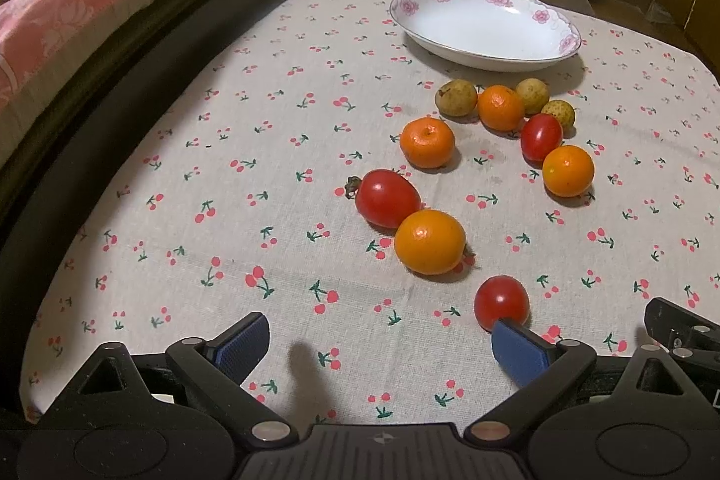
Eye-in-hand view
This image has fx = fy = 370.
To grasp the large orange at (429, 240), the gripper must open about 3.4cm.
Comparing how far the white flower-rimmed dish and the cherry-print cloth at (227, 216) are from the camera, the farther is the white flower-rimmed dish.
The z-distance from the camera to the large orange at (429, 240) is 17.7cm.
